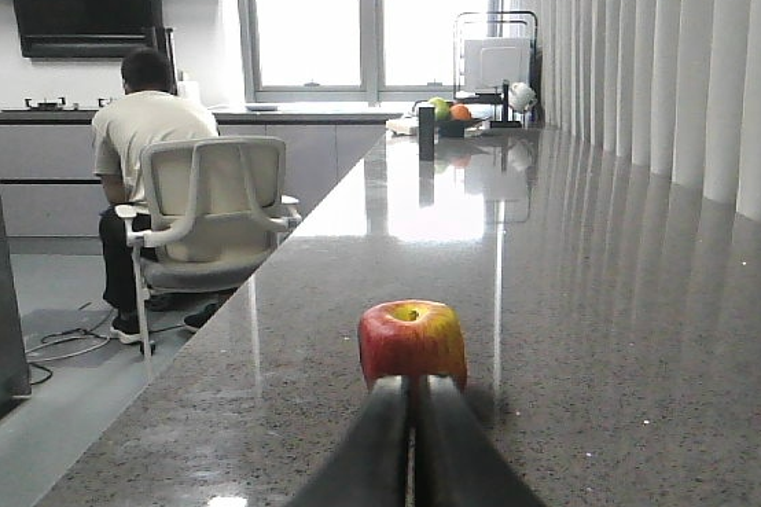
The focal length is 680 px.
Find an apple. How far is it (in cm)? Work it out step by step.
Position in the image: (408, 337)
Endpoints: (359, 344), (463, 344)
Apparent size = 463 - 359 = 104 px
Physical size ≈ 6.4 cm
Distance = focal length · physical size / apparent size = 680 · 6.4 / 104 = 41.8 cm
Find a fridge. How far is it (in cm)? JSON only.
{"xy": [2, 366], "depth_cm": 226.8}
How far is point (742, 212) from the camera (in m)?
1.039
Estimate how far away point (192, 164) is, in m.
2.087
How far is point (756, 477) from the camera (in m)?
0.359
